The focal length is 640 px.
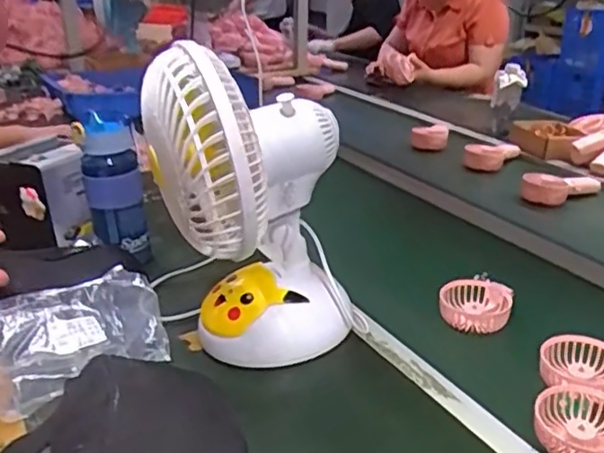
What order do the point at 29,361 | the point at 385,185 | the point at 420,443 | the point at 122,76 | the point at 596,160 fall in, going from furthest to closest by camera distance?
the point at 122,76, the point at 596,160, the point at 385,185, the point at 29,361, the point at 420,443

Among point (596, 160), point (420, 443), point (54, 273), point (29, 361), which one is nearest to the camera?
point (420, 443)

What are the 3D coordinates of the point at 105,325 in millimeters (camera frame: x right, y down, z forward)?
(-209, 106, 700)

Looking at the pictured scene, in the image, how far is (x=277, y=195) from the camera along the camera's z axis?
2.177 feet

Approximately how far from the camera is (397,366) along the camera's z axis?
68.9 cm

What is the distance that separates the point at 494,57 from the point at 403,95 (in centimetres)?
43.5

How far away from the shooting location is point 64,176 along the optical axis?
0.904 meters

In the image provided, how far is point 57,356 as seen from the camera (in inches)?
26.58

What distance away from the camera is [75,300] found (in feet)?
2.391

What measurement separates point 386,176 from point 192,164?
1.983 feet

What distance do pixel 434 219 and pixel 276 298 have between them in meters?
0.471

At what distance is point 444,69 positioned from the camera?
6.987ft

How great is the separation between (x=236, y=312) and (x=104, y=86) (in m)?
1.304

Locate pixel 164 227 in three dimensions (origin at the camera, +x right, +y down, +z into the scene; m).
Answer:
(-0.224, 0.002, 1.065)

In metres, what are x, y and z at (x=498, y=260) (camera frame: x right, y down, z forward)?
(0.329, 0.056, 1.059)

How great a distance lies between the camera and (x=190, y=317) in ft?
2.487

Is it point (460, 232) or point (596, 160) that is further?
point (596, 160)

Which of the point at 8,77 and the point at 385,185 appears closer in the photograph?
the point at 385,185

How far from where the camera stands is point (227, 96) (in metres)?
0.569

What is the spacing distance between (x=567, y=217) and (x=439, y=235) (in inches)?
13.65

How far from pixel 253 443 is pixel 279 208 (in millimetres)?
244

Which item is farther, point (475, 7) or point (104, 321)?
point (475, 7)

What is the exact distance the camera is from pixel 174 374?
61.2cm
